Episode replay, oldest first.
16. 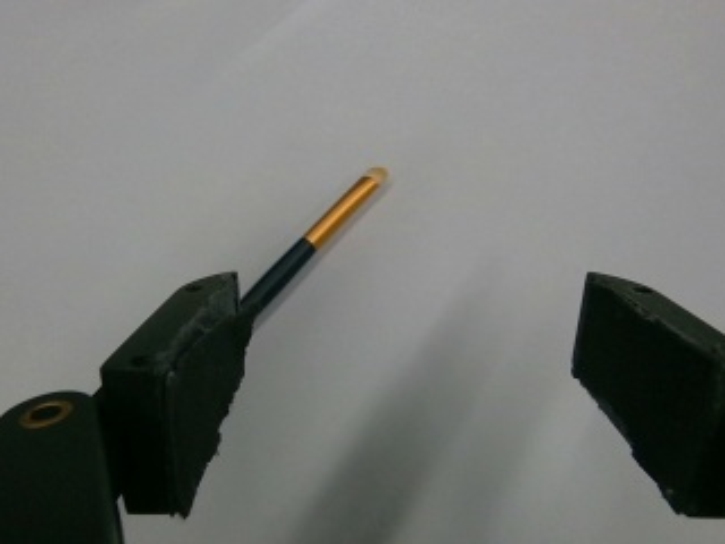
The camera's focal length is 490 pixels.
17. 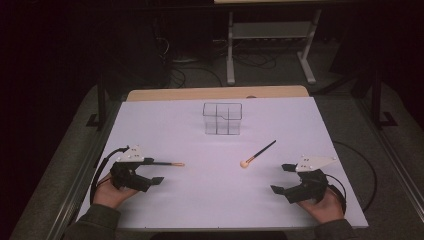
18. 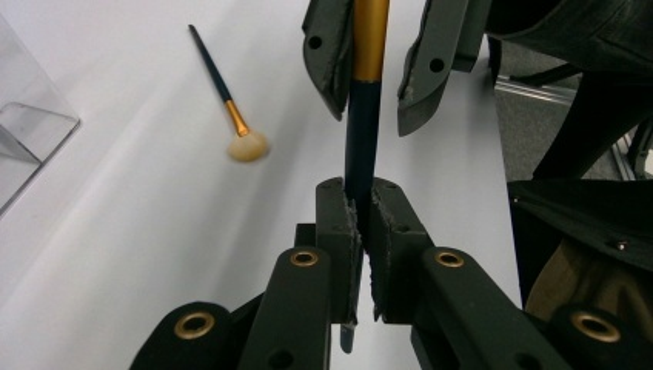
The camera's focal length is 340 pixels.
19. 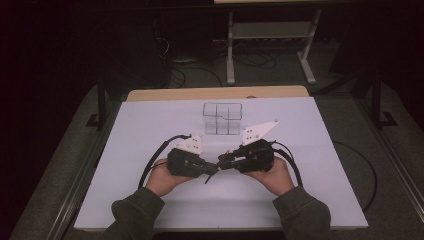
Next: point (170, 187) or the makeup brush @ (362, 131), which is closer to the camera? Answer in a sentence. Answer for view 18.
The makeup brush @ (362, 131) is nearer the lens.

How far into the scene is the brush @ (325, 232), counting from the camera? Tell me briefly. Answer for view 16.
Maybe 176 millimeters.

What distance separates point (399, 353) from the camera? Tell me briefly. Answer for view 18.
180 millimeters.

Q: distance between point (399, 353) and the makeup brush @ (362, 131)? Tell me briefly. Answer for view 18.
Just about 140 millimeters.

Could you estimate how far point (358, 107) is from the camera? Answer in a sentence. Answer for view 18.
It's 91 millimeters away.

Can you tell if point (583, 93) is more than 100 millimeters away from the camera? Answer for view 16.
Yes

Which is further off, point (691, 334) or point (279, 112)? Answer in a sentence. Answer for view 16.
Point (279, 112) lies farther out.

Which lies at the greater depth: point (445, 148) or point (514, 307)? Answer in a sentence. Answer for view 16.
Point (445, 148) is the farther one.

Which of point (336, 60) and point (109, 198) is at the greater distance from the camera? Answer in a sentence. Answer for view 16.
Point (336, 60) is deeper.

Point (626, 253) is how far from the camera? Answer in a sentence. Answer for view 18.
It's about 276 millimeters away.

